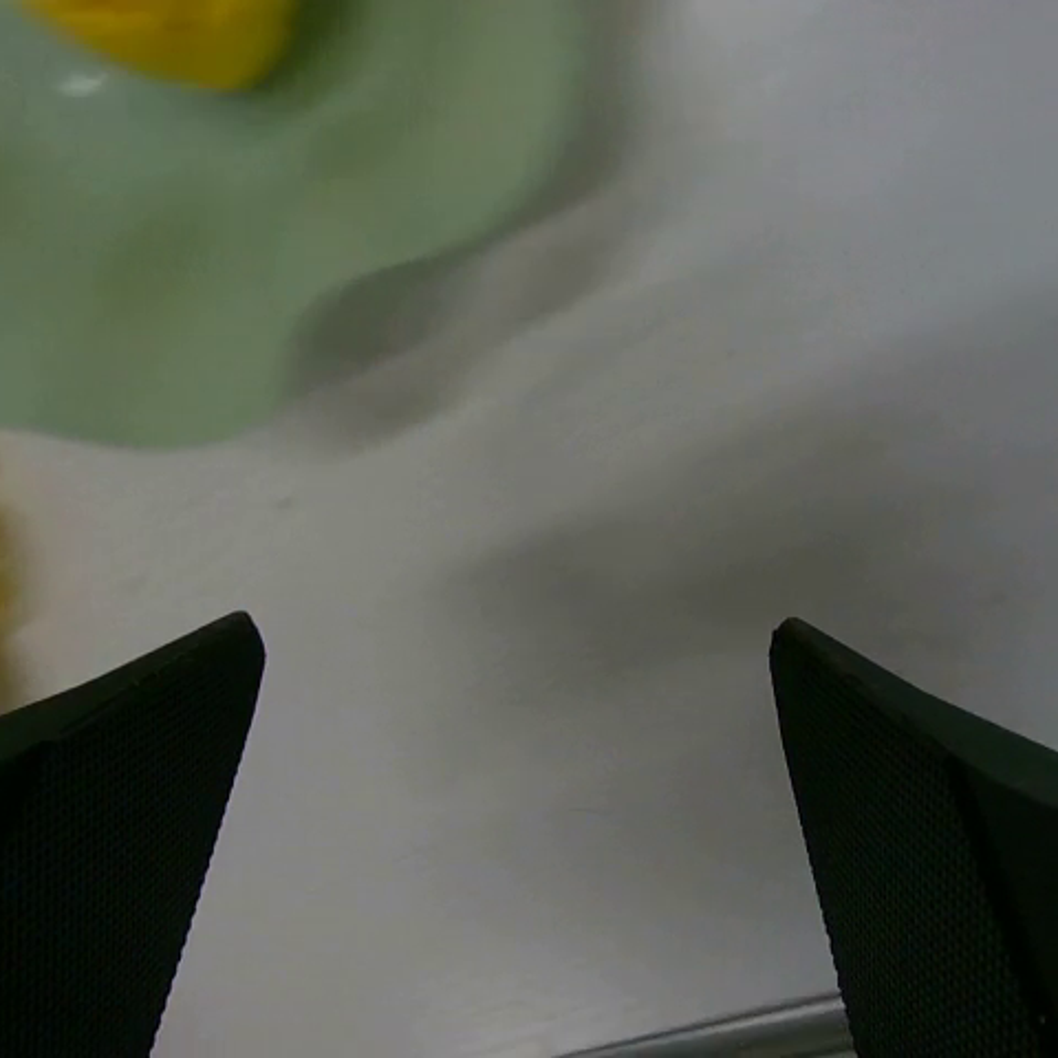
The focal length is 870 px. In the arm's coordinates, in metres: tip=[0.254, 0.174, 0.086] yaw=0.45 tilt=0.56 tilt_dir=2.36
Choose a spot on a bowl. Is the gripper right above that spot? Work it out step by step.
Bowl: pixel (199, 243)
Spot straight below the gripper: (587, 507)
Offset right in the picture ≈ -0.080 m
Offset up in the picture ≈ 0.063 m
Picture right, in the arm's axes = (cos(yaw), sin(yaw)) = (cos(0.45), sin(0.45)) = (0.900, 0.435)
Picture up, in the arm's axes = (-sin(yaw), cos(yaw)) = (-0.435, 0.900)
Move = offset right × picture right + offset up × picture up = -0.080 × (0.900, 0.435) + 0.063 × (-0.435, 0.900) = (-0.099, 0.022) m
Target = tip + move = (0.254, 0.174) + (-0.099, 0.022) = (0.155, 0.196) m
Length of the move = √((-0.099)² + 0.022²) = 0.101 m
Lined up (within 0.02 m)? 0.101 ≥ 0.02, so no
